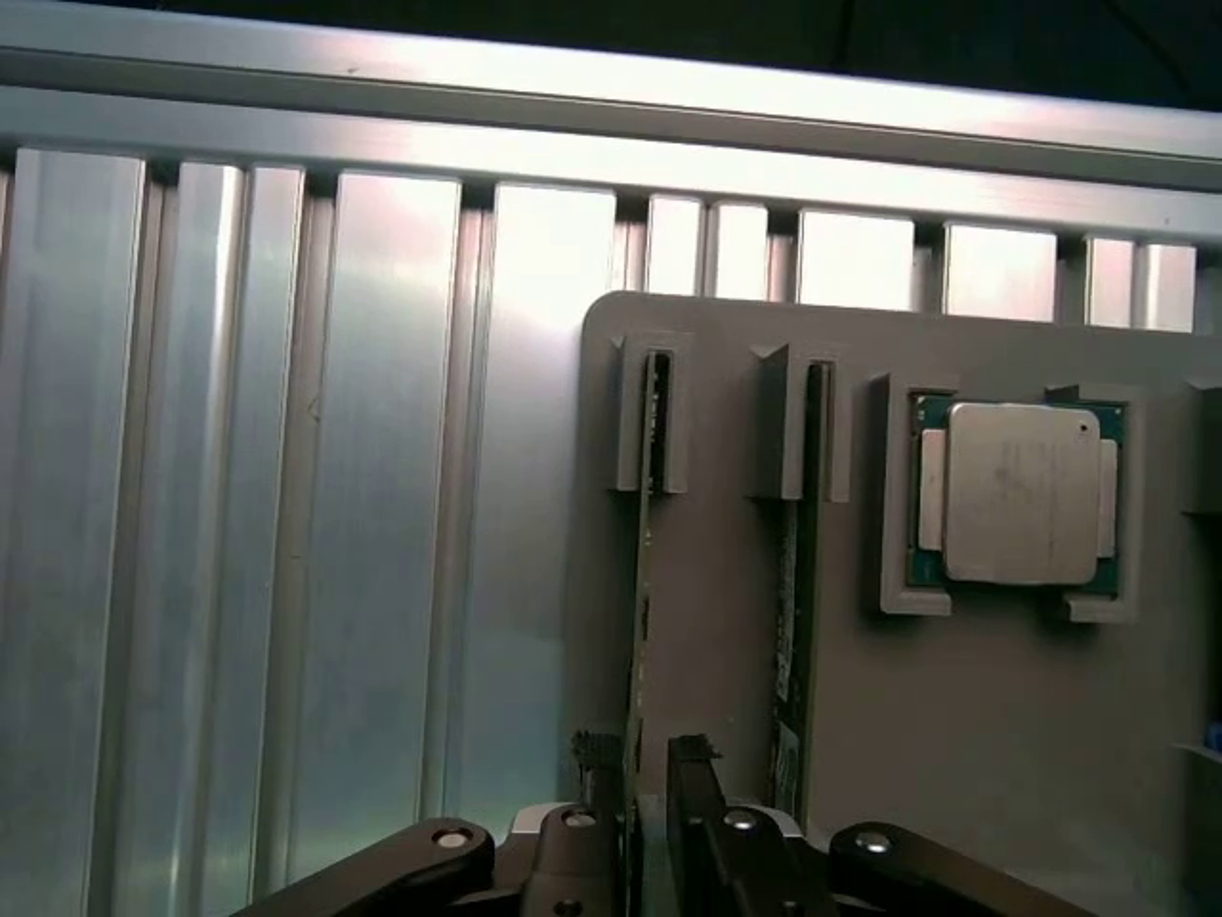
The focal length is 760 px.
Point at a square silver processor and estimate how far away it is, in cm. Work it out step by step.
Position in the image: (1020, 459)
Endpoints: (1020, 585), (1025, 406)
Apparent size = √((1025 − 1020)² + (585 − 406)²) = 179 px
Real size ≈ 4.2 cm
Distance = focal length × real size / apparent size = 760 × 4.2 / 179 = 17.8 cm
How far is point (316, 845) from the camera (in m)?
0.186
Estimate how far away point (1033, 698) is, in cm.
18.8
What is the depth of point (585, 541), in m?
0.187
